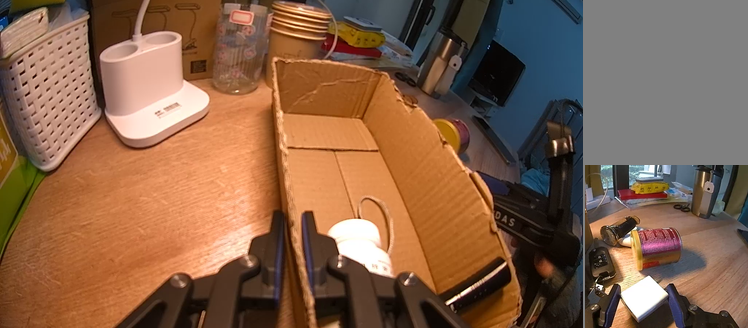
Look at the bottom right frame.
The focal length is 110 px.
Along the camera's viewing axis, the surface at (672, 306) is 93 mm out.
As far as I can tell, the round-edged wooden desk near (707, 254) is 215 mm from the camera.
Of the surface at (671, 195) and the surface at (600, 233), nearest the camera position is the surface at (600, 233).
Measured from the camera, the farther of the surface at (713, 198) and the surface at (719, 254) is the surface at (713, 198).
